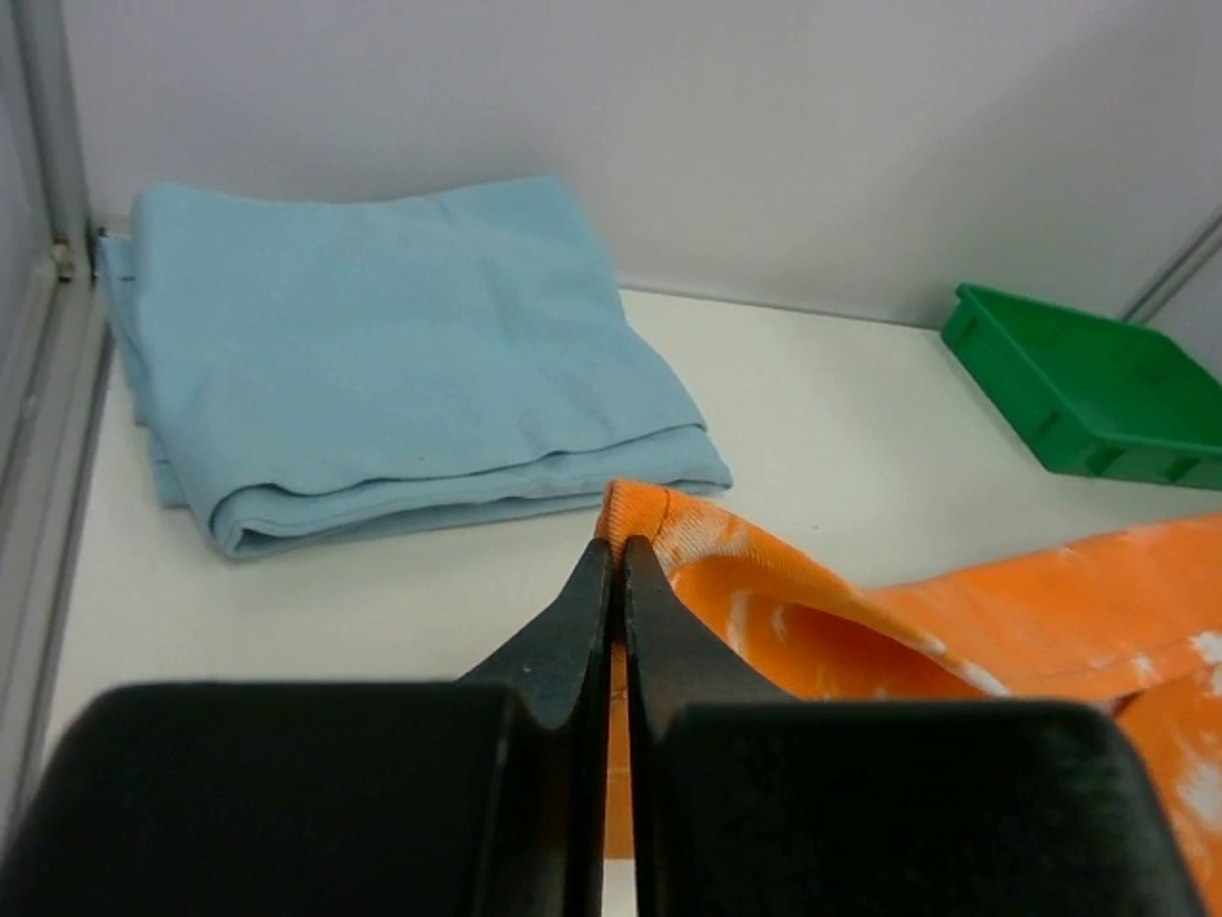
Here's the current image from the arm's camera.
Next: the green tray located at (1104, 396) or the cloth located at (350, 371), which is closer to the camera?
cloth

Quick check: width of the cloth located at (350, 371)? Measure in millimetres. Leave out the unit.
331

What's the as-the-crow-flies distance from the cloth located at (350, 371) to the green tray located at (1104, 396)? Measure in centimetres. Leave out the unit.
88.1

